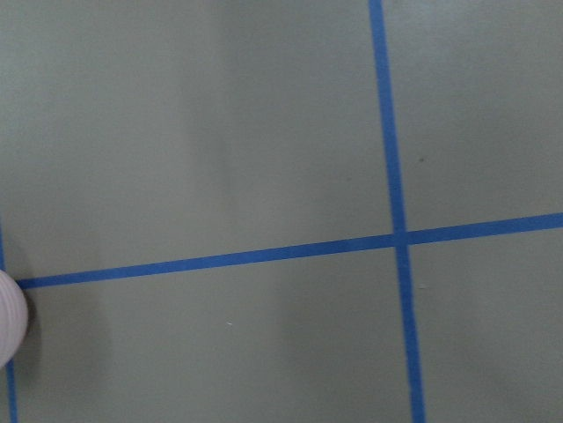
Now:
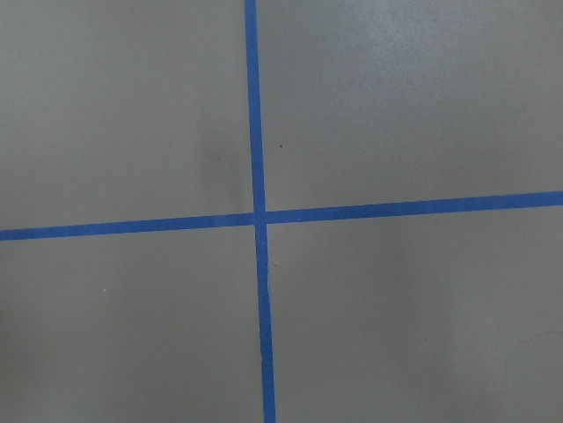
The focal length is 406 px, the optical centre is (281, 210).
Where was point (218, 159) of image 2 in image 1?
[349, 177]
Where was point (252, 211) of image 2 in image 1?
[391, 232]
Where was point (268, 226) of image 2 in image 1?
[410, 247]
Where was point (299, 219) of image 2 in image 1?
[446, 239]
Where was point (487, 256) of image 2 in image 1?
out of view
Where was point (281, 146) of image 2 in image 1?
[421, 161]
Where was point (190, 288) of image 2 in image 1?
[325, 315]
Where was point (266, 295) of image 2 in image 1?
[413, 321]
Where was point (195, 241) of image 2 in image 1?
[328, 266]
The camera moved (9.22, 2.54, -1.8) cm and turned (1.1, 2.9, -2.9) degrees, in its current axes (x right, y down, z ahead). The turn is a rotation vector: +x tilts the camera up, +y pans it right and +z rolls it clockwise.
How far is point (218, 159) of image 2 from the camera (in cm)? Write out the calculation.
Same point in image 1: (349, 177)
Lens distortion: small
Corrected for the turn = (349, 177) rotated by (-1.1, -2.9, 2.9) degrees = (329, 188)
Parallax in x = 329 - 218 = 111 px
Pixels from centre = 329 - 281 = 48 px
Depth = (focal length · move right - pixels from centre · move ahead) / parallax = (406 · 9.22 - 48 · (-1.8)) / 111 = (3743.32 - (-86.4)) / 111 = 3829.72 / 111 = 34.5 cm
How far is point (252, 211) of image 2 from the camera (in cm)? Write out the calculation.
Same point in image 1: (391, 232)
Lens distortion: small
Corrected for the turn = (391, 232) rotated by (-1.1, -2.9, 2.9) degrees = (368, 244)
Parallax in x = 368 - 252 = 116 px
Pixels from centre = 368 - 281 = 87 px
Depth = (focal length · move right - pixels from centre · move ahead) / parallax = (406 · 9.22 - 87 · (-1.8)) / 116 = (3743.32 - (-156.6)) / 116 = 3899.92 / 116 = 33.6 cm
